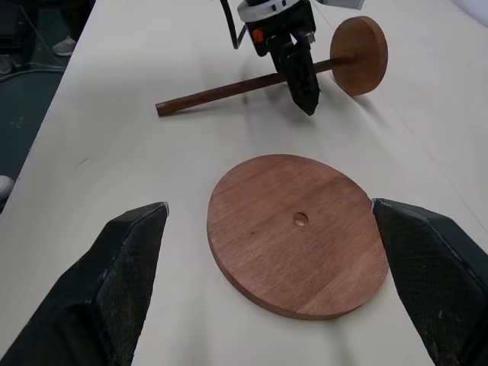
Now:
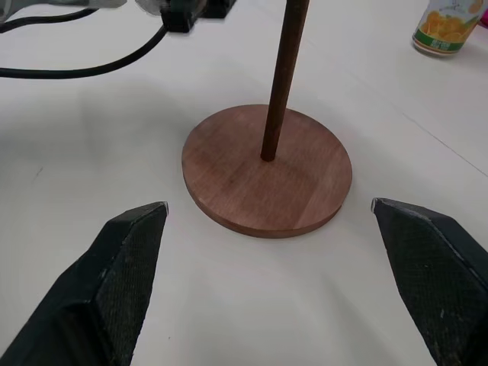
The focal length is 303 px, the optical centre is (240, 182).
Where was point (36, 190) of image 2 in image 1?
[73, 176]
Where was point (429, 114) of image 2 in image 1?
out of view
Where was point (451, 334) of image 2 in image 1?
on the gripper
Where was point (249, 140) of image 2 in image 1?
[288, 196]
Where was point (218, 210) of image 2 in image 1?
[226, 259]
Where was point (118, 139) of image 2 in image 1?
[164, 152]
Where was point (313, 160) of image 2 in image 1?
[349, 241]
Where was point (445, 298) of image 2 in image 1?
on the gripper
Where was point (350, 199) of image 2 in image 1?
[375, 300]
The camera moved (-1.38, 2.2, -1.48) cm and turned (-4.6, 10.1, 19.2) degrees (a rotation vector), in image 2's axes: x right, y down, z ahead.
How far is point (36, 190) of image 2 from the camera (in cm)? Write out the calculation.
Same point in image 1: (73, 176)
Lens distortion: small
Without the rotation = (73, 176) rotated by (4.6, -10.1, -19.2) degrees = (1, 221)
Parallax in x = 1 - 36 = -35 px
Pixels from centre = 1 - 240 = -239 px
Depth = (focal length · move right - pixels from centre · move ahead) / parallax = (303 · (-1.38) - (-239) · (-1.48)) / (-35) = (-418.14 - 353.72) / (-35) = -771.86 / (-35) = 22.1 cm
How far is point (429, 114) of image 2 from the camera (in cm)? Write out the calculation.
Same point in image 1: out of view, so can't triangulate
Depth ≈ 32.5 cm
